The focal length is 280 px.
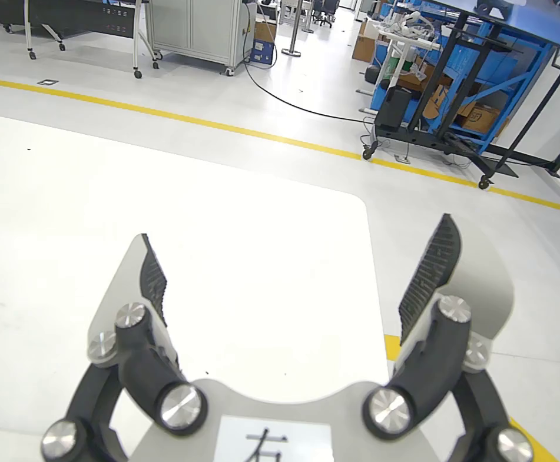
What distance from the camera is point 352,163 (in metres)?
2.063

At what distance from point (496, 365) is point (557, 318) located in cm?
57.9

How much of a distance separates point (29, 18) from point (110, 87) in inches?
51.67

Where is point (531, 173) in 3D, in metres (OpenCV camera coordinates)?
(2.394, -0.539, 2.550)

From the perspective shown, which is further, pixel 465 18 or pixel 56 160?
pixel 465 18

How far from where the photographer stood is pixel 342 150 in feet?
7.174

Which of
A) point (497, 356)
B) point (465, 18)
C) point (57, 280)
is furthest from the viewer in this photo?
point (465, 18)

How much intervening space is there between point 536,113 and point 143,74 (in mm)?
3507

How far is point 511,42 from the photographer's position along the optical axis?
196.7 centimetres

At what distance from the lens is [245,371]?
0.906ft

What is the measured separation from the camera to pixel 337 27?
6.261 meters

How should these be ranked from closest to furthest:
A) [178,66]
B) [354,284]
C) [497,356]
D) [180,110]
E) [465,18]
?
[354,284]
[497,356]
[465,18]
[180,110]
[178,66]

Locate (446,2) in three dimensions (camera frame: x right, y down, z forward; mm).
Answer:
(1049, -1429, 1606)

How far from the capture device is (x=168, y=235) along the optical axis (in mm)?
365

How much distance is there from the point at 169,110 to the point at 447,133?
2.289m

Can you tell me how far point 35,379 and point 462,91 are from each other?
2.686m

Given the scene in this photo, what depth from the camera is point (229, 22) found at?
2738 millimetres

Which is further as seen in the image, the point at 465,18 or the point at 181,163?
the point at 465,18

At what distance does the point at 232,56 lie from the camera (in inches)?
117.04

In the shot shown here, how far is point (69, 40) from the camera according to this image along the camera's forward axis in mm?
2923

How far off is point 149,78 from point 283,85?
1.413 meters

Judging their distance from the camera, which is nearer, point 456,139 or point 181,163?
point 181,163

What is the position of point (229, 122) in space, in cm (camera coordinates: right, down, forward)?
(-39.0, -88.5, 221.8)
